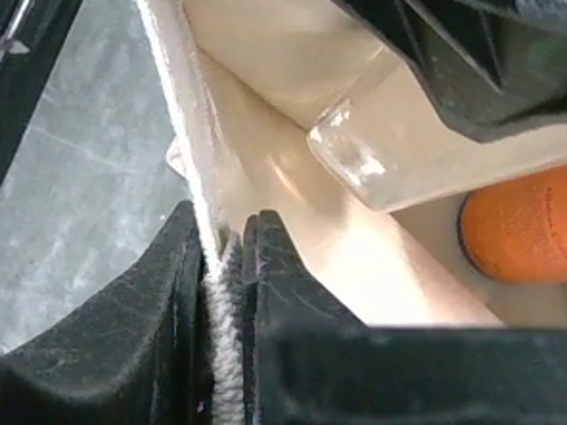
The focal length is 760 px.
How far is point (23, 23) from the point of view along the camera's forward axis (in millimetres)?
391

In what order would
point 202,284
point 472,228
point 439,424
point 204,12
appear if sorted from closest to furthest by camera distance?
1. point 439,424
2. point 202,284
3. point 204,12
4. point 472,228

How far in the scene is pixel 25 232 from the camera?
1.227 ft

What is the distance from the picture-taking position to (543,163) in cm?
19.2

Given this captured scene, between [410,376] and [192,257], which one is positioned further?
[192,257]

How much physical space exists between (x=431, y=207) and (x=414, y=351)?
363 millimetres

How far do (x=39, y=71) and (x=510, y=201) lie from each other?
0.244m

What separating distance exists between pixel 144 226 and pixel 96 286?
3.7cm

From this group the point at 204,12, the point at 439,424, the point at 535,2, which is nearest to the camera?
the point at 439,424

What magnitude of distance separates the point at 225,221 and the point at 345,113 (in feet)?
0.338

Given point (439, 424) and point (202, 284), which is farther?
point (202, 284)

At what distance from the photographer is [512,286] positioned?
1.275 ft

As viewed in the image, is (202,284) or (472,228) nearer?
(202,284)

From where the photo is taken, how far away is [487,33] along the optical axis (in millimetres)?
128

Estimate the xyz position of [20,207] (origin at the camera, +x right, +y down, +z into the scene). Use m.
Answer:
(-0.132, -0.003, 0.375)

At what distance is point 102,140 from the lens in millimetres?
384

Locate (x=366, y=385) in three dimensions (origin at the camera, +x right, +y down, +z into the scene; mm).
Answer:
(4, 7, 33)

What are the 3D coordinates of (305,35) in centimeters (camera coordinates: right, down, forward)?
(0.6, -4.5, 18.8)

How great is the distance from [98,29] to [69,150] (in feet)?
0.218

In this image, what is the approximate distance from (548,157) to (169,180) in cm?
23.4

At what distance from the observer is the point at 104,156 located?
383 mm

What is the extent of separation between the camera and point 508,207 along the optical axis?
340mm

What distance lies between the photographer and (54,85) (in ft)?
1.258
